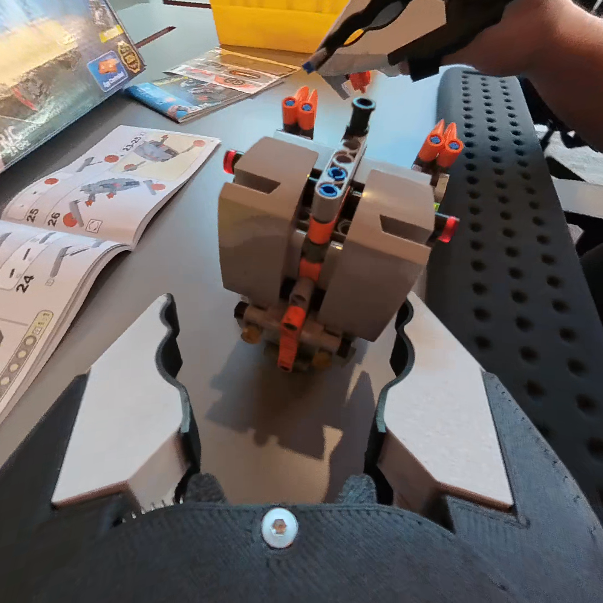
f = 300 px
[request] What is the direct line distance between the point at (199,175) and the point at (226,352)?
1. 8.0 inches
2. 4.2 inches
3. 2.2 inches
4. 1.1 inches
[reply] 1
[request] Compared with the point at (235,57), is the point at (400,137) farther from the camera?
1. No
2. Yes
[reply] 1
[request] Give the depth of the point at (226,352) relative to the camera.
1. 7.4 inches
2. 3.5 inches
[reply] 1
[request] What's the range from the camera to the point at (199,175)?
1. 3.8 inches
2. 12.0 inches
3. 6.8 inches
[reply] 2
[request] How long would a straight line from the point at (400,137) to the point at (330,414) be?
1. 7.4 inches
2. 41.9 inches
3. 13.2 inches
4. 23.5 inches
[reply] 3
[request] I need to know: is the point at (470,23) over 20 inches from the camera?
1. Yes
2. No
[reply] 2
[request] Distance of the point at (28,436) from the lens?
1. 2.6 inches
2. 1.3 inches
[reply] 1
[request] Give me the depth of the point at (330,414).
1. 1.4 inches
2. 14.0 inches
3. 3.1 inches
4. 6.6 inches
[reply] 4
